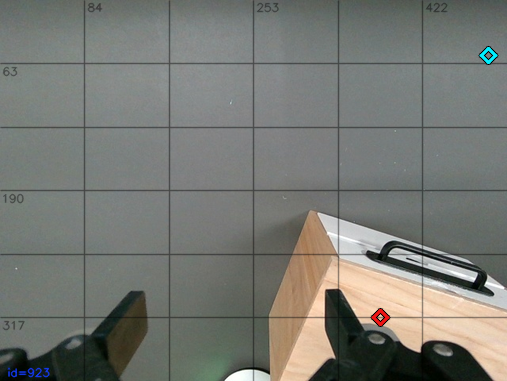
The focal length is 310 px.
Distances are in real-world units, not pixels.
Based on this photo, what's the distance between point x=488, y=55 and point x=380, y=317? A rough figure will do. 48 cm or so.
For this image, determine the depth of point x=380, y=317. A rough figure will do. Depth: 42 cm.
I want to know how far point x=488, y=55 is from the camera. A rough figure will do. Approximately 53 cm.
